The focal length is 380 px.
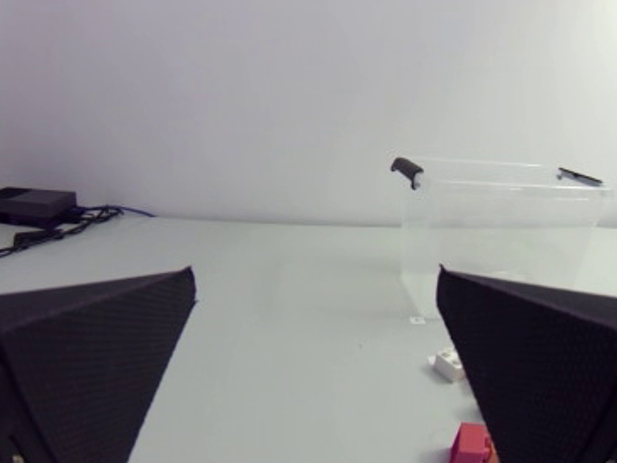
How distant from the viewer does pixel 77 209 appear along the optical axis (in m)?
0.742

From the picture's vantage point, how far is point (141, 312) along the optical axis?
0.272 ft

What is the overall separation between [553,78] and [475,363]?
89.3 centimetres

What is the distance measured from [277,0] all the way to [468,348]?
74.0 centimetres

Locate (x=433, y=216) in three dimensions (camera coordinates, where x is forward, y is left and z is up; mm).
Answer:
(398, -134, 14)

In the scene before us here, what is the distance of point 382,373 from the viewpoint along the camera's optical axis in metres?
0.359

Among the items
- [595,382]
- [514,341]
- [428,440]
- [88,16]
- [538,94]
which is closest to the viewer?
[595,382]

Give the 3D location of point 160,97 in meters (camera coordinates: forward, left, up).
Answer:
(0.716, 0.309, 0.269)

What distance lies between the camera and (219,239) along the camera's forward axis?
69.9 cm

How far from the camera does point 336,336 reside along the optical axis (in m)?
0.423

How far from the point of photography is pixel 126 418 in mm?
75

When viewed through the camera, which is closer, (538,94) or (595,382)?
(595,382)

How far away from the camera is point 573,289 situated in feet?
1.652

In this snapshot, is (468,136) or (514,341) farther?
(468,136)

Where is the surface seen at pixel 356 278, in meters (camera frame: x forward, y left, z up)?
(0.565, -0.071, -0.071)

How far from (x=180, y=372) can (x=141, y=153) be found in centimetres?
56.3

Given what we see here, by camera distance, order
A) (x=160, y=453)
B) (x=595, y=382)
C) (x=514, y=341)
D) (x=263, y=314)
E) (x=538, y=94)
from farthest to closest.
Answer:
1. (x=538, y=94)
2. (x=263, y=314)
3. (x=160, y=453)
4. (x=514, y=341)
5. (x=595, y=382)

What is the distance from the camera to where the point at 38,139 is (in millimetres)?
737

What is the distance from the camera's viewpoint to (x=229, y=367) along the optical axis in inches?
14.19

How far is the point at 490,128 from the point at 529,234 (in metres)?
0.435

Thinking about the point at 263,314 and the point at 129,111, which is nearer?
the point at 263,314

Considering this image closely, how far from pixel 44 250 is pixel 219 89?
462 mm

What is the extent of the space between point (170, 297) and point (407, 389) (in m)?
0.300
